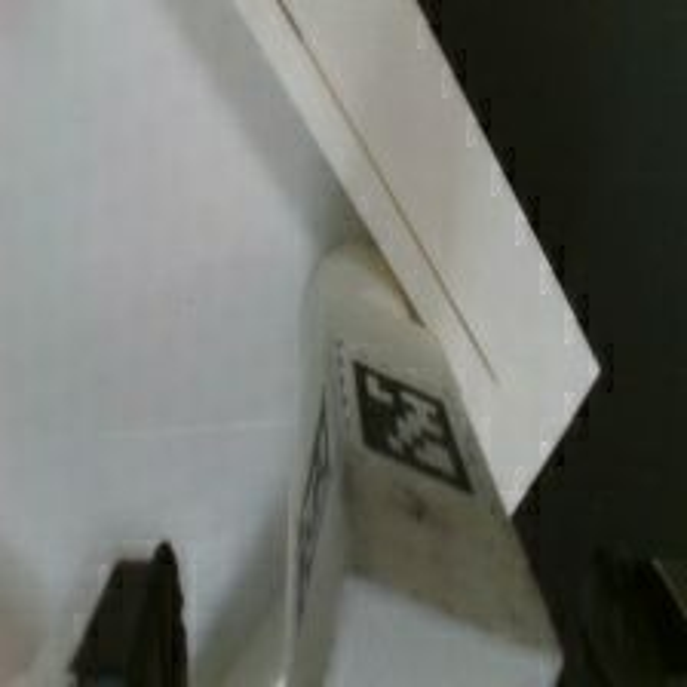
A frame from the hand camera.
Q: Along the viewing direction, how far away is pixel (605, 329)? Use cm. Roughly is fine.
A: around 16 centimetres
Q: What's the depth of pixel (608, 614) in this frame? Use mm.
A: around 77 millimetres
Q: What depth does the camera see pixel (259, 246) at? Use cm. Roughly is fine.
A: around 14 centimetres
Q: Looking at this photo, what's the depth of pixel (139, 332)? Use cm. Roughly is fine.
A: around 14 centimetres
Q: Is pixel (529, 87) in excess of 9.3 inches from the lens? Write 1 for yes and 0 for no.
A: 0
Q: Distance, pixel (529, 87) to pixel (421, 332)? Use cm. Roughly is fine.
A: around 6 centimetres
